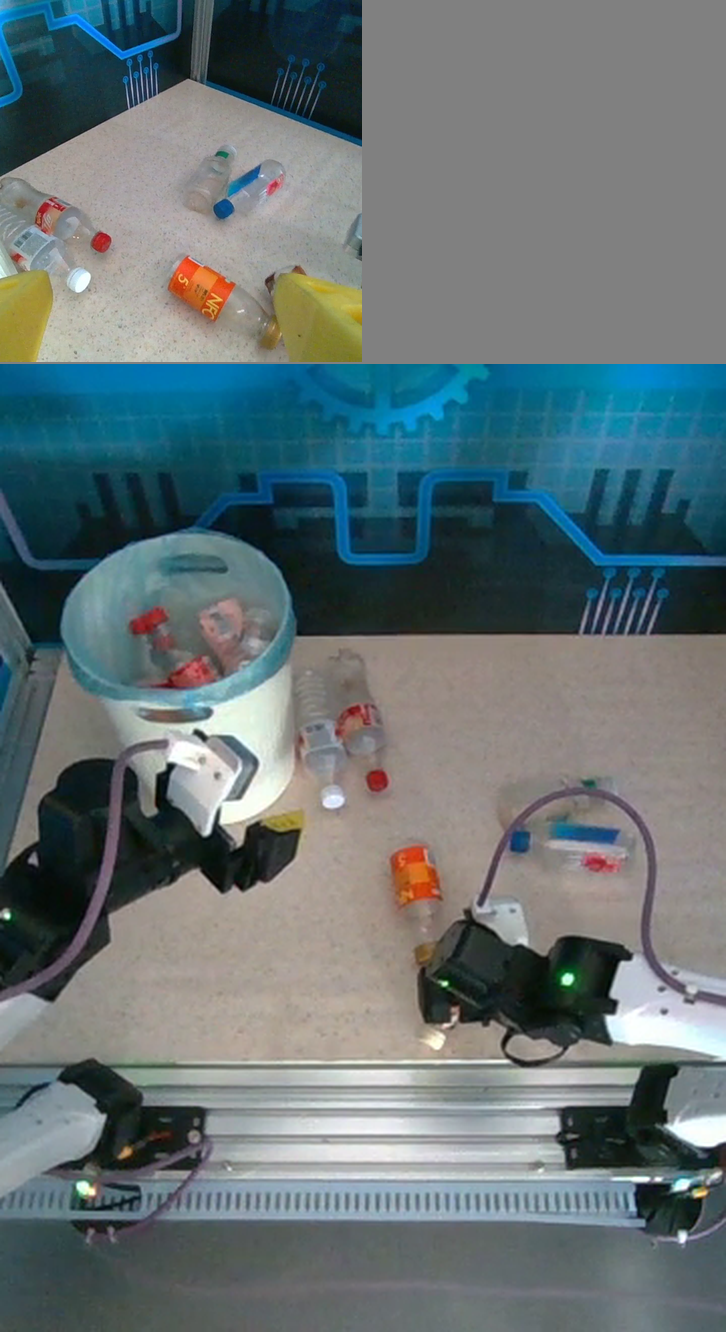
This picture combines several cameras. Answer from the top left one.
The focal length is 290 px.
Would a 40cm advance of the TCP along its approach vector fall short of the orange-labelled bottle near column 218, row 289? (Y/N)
N

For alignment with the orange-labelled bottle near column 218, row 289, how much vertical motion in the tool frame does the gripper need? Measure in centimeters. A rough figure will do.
22 down

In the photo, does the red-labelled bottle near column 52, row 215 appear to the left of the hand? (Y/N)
Y

